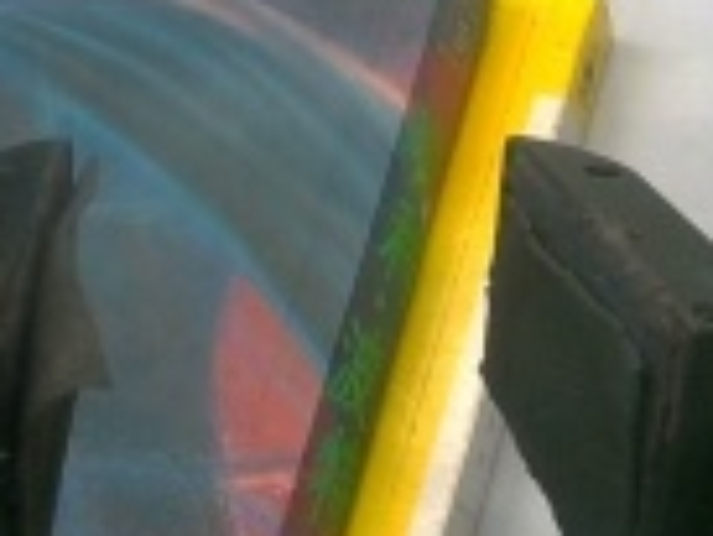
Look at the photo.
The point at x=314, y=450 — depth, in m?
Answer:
Somewhere near 0.14 m.
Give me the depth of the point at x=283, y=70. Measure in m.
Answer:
Roughly 0.16 m.
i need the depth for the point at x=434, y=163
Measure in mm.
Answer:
About 162 mm.
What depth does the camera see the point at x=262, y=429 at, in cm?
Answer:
Looks like 14 cm.
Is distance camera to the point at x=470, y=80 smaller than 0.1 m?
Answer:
No
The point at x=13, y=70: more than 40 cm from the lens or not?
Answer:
No
